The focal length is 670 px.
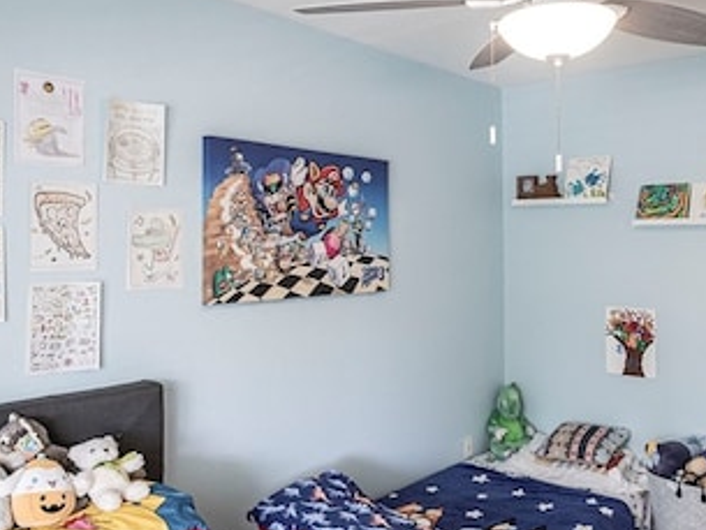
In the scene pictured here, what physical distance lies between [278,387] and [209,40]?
1356 millimetres

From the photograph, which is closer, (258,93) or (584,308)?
(258,93)

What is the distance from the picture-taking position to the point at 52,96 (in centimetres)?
223

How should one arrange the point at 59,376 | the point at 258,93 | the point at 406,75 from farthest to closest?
the point at 406,75 > the point at 258,93 > the point at 59,376

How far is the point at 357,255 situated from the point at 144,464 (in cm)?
122

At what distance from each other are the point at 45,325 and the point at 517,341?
2.48 metres

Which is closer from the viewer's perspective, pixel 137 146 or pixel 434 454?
pixel 137 146

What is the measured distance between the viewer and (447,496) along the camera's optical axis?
10.2 feet

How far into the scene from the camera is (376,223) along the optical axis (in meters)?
3.12

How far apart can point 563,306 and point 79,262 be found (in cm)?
242

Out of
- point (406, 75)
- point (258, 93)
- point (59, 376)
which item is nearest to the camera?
point (59, 376)

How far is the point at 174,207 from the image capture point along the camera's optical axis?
8.23ft

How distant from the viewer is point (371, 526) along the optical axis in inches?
92.4

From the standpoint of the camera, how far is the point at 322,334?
2956mm

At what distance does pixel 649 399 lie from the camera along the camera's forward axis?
3270 millimetres

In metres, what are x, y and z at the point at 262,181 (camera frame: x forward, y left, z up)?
(2.71, 0.33, 0.33)

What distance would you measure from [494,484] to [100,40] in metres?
2.50

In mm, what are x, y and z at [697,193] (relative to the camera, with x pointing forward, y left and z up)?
(3027, -1687, 350)

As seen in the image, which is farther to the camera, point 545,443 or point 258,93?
point 545,443

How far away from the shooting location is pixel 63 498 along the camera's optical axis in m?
1.89

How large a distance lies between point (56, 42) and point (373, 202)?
4.53 feet

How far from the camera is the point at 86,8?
2.29 m

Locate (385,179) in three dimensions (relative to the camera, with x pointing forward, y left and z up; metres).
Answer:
(3.16, -0.17, 0.40)
